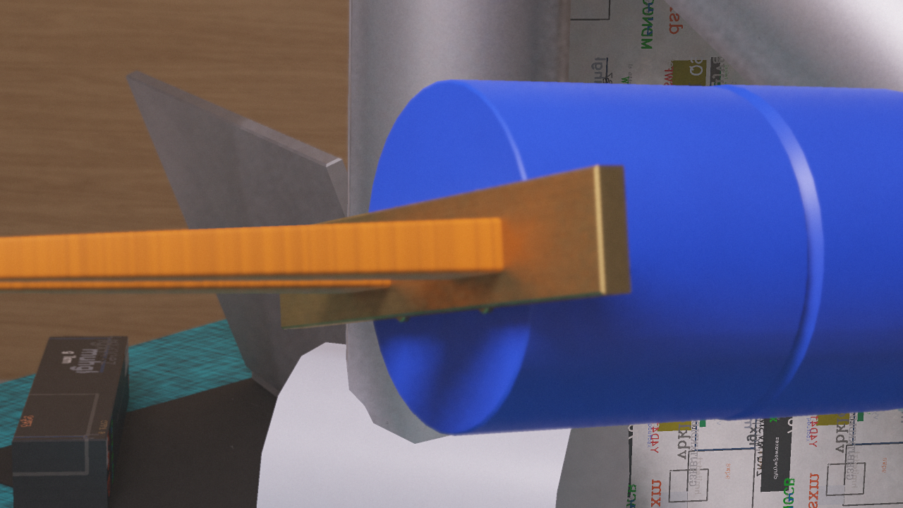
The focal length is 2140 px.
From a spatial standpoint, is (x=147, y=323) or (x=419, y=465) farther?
(x=147, y=323)

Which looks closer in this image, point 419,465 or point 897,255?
point 897,255

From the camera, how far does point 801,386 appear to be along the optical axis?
16.83 inches

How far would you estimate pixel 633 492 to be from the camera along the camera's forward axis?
748mm

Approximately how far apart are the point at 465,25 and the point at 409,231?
25.3 cm

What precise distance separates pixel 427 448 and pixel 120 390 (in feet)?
1.633

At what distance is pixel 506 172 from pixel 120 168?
3930mm

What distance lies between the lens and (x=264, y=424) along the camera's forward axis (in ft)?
3.795

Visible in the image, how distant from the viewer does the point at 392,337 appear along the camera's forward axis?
434 mm

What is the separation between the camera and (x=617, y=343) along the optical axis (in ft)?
1.302

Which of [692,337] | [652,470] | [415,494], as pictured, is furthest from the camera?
[652,470]

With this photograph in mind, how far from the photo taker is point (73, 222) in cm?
430.0

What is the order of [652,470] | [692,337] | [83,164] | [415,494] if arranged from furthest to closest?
[83,164] > [652,470] > [415,494] > [692,337]

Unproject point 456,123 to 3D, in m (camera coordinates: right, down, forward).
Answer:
(0.001, -0.025, 0.408)

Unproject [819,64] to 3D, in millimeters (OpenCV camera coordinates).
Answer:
(89, -46, 515)

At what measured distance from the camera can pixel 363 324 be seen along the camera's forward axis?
0.655 meters

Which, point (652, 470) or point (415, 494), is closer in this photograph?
point (415, 494)

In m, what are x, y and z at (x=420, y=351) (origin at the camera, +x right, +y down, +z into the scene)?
(-0.006, 0.019, 0.423)

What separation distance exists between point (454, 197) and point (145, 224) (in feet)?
12.897

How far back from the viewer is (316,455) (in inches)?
25.80

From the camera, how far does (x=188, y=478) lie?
1066 mm

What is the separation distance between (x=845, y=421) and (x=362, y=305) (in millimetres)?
364

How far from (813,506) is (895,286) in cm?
35.0
